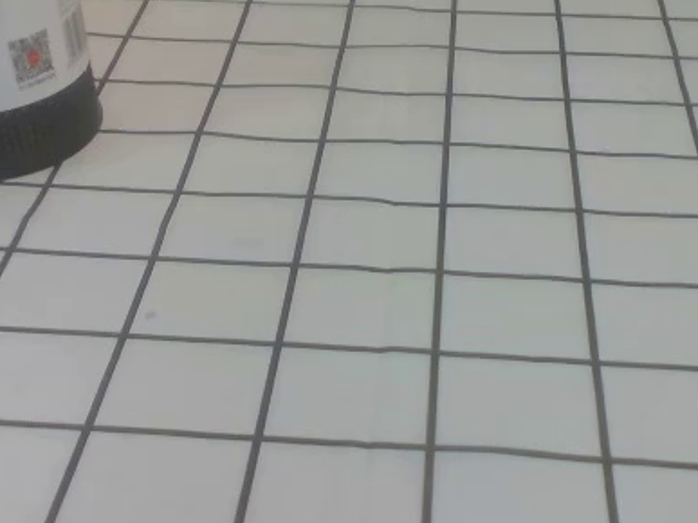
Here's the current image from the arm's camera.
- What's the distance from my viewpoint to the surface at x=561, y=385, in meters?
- Estimated at 0.314 m.
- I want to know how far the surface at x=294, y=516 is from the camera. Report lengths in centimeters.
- That's 27.6 cm.
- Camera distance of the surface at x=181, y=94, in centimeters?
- Approximately 45.4 cm.
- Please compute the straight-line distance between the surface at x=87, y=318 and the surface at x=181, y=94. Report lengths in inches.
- They're about 5.6 in apart.
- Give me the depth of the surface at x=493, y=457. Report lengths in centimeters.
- Roughly 29.2 cm.
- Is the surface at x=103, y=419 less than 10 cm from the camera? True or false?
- false
